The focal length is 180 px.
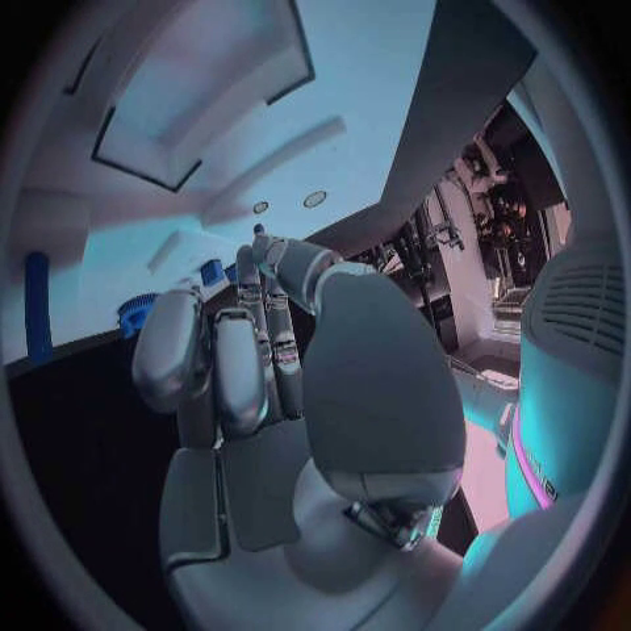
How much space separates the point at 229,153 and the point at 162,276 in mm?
132

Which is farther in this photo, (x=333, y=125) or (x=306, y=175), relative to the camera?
(x=306, y=175)

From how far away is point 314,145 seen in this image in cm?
9.0

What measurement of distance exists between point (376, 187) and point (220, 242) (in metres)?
0.178

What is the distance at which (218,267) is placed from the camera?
163mm

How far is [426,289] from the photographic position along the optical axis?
0.553 m

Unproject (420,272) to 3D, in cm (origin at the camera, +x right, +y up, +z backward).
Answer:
(36.7, 10.9, -53.3)

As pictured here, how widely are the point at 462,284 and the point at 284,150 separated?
10.262 ft

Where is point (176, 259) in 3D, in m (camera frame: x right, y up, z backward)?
(-0.121, 0.038, -0.129)

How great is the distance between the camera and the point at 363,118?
83 mm

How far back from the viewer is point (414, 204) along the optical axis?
300mm

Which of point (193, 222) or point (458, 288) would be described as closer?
point (193, 222)

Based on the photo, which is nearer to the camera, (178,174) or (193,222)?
(178,174)

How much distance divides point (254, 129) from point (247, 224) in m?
0.078

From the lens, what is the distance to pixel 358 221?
280 millimetres

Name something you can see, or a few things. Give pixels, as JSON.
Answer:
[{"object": "blue gear", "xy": [136, 312]}]

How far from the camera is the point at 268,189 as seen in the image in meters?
0.110

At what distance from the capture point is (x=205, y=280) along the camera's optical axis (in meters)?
0.160
